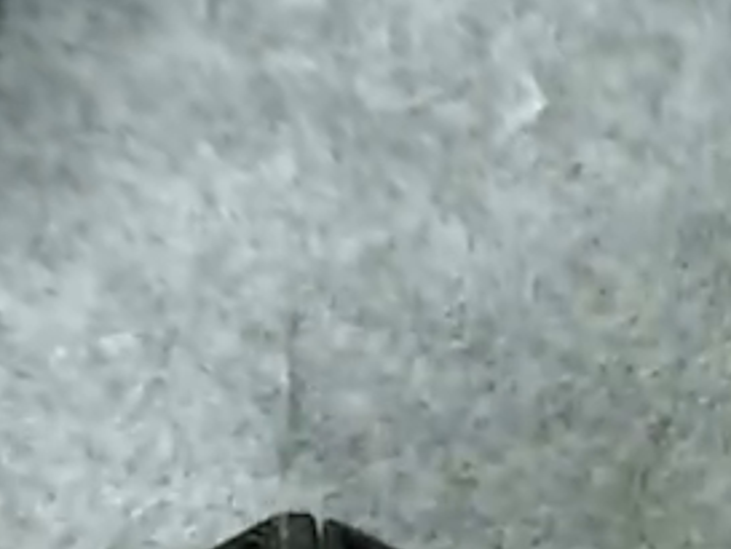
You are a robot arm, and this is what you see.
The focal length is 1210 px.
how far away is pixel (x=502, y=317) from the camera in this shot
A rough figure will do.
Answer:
0.13 m
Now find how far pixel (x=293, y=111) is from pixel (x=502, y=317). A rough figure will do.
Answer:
0.03 m
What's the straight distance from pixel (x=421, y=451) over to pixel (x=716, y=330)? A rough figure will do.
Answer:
0.03 m
